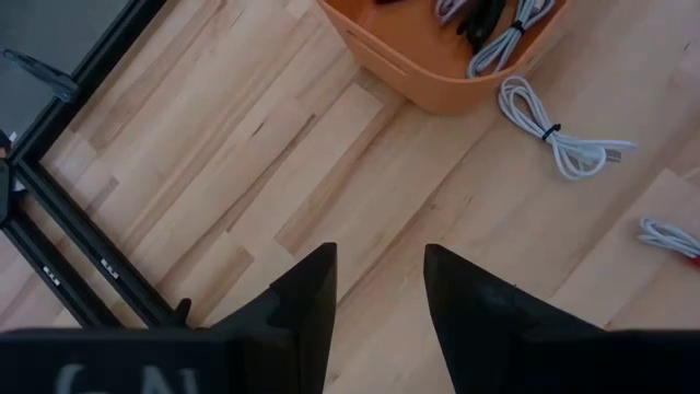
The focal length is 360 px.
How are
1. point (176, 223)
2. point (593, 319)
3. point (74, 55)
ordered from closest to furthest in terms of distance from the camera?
point (593, 319), point (176, 223), point (74, 55)

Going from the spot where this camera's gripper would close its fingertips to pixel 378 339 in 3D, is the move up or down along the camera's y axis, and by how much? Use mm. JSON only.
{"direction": "down", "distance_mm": 116}

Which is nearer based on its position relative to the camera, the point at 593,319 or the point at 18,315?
the point at 593,319

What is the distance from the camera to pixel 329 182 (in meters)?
0.365

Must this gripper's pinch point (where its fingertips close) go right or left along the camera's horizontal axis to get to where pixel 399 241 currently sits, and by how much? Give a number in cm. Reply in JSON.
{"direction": "right", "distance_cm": 3.6}

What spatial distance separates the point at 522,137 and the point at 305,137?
21.5 cm

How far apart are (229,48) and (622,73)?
0.403m

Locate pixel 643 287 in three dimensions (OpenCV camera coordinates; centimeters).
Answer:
(25.5, 7.6, 30.7)

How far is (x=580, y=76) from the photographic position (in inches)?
13.06

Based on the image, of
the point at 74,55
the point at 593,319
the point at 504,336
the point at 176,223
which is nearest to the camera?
the point at 504,336

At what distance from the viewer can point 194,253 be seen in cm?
38.5

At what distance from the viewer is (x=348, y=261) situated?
355 mm

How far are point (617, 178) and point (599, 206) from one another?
0.097 feet

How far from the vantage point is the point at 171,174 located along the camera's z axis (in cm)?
39.9

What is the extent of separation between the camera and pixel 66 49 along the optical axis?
17.09 inches

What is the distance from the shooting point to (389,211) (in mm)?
352

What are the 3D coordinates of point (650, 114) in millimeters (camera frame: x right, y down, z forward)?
(271, -78, 318)

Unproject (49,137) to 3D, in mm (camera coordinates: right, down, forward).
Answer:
(-370, -77, 428)

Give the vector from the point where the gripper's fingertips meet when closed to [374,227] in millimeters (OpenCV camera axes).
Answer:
(12, 7, 243)

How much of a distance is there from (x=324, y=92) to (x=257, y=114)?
0.254ft

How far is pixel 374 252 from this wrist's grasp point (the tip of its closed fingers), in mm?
244

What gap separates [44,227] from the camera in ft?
1.373

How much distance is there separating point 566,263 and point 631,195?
8.4 centimetres

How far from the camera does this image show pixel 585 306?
12.35 inches

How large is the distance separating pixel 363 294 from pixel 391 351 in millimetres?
60

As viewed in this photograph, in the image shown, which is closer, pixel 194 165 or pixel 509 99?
pixel 509 99

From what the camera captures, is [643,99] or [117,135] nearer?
[643,99]
